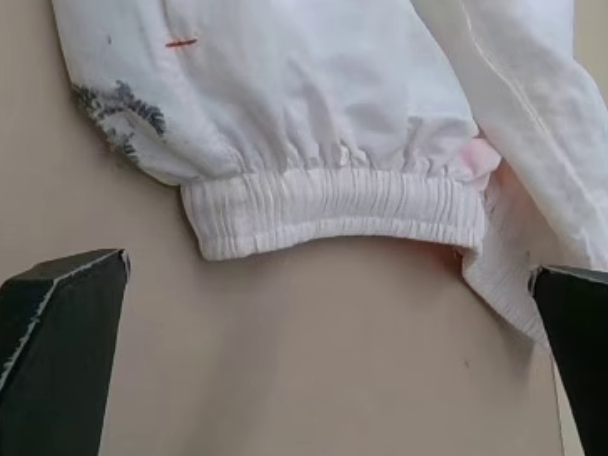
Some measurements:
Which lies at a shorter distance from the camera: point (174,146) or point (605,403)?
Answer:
From the camera's viewpoint, the closer of point (174,146) and point (605,403) is point (605,403).
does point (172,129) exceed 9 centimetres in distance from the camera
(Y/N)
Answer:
Y
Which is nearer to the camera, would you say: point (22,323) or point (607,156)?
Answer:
When point (22,323) and point (607,156) are compared by distance to the camera, the closer is point (22,323).
